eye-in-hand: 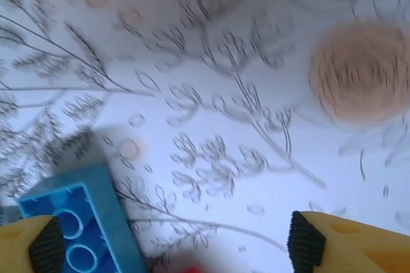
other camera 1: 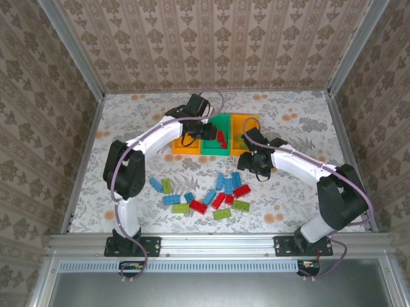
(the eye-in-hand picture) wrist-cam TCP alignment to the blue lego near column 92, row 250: Left 0.03 metres, down 0.04 metres.
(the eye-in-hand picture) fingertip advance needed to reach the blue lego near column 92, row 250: 0.03 metres.
